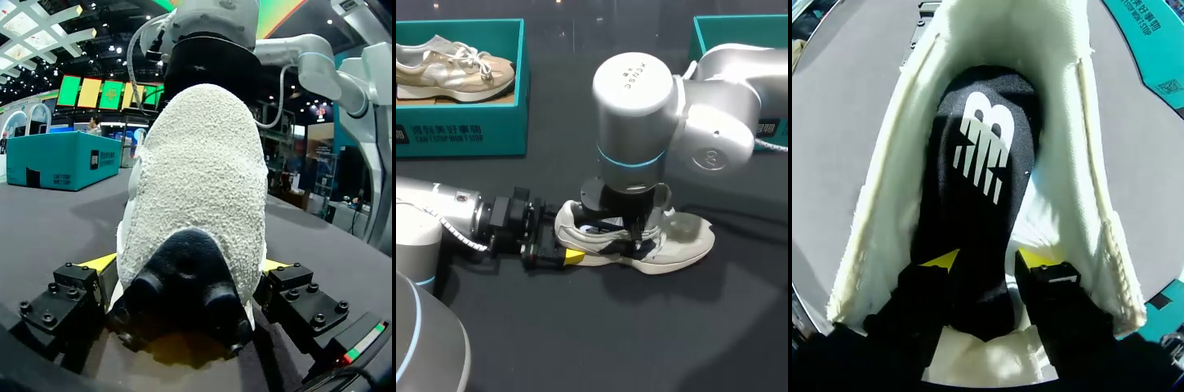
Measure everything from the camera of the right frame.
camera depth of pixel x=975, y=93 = 9.2 centimetres
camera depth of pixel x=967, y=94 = 9.2 centimetres
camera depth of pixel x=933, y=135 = 9.5 centimetres
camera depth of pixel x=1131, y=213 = 15.3 centimetres
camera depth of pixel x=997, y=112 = 9.4 centimetres
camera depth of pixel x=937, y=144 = 9.5 centimetres
